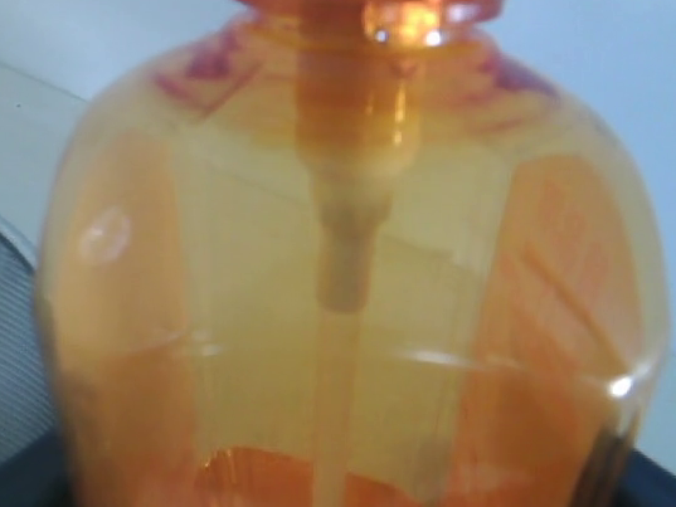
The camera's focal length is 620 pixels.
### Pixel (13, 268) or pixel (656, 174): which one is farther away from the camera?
Pixel (656, 174)

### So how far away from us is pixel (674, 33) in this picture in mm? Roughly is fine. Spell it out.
Three hundred forty-eight millimetres

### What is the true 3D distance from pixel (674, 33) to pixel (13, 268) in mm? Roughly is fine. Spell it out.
Three hundred fifty-two millimetres

